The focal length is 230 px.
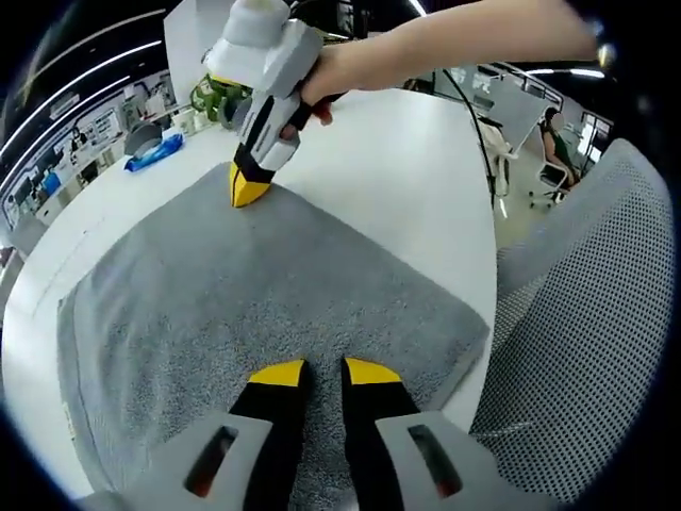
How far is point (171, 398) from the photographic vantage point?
0.09 metres

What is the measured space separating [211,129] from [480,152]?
0.70 metres

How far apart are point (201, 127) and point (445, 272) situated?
71.8 centimetres

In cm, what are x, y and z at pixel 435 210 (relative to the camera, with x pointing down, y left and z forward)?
(-5.2, -11.1, 21.9)

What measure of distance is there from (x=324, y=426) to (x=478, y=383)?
100 mm

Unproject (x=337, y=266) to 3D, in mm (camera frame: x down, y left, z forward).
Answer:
(6, -4, 163)

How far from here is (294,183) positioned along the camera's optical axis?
0.834ft

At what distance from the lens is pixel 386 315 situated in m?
0.14

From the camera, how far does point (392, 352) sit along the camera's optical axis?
0.12m

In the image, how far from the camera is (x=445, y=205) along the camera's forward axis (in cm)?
22.5

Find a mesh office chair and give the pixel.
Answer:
[596, 320]

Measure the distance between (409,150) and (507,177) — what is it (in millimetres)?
779

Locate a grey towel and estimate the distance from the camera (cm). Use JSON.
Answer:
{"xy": [265, 286], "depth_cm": 15.1}

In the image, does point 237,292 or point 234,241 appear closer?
point 237,292

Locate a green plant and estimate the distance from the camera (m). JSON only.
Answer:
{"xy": [219, 97], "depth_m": 0.409}

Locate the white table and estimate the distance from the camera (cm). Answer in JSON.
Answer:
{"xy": [426, 181], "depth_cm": 25.9}

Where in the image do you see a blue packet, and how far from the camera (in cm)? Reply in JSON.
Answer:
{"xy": [154, 152], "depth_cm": 37.7}

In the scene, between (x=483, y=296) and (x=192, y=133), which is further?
(x=192, y=133)

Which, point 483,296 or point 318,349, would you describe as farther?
point 483,296

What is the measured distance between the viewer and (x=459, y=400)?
0.10 m

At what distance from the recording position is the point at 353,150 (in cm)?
32.0

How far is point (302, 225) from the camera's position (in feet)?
0.63
